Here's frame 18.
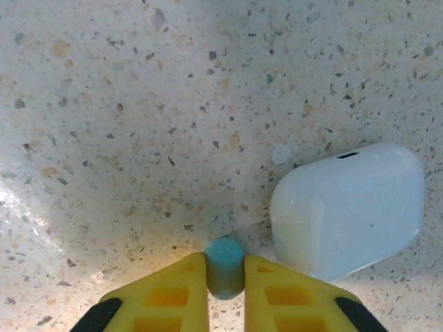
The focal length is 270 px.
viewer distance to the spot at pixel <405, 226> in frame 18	9.8 centimetres
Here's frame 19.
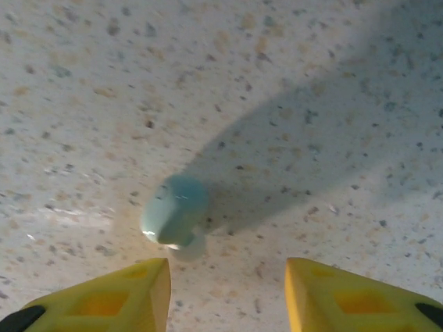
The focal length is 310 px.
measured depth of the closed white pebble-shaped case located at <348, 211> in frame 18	8.6 centimetres
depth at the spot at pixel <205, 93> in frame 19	8.8 centimetres
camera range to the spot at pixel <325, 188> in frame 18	8.3 centimetres
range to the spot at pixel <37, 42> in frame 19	8.1 centimetres
